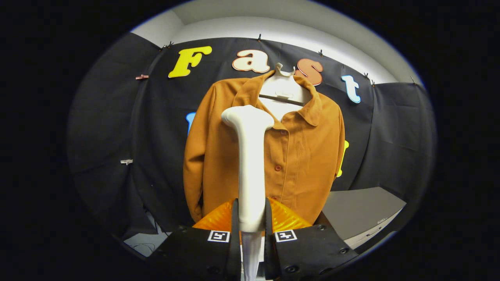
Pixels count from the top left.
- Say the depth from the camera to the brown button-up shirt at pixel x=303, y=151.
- 0.305 m
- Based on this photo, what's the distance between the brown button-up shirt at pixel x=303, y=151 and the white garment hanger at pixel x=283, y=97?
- 0.170 m
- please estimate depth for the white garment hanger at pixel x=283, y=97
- 0.307 m
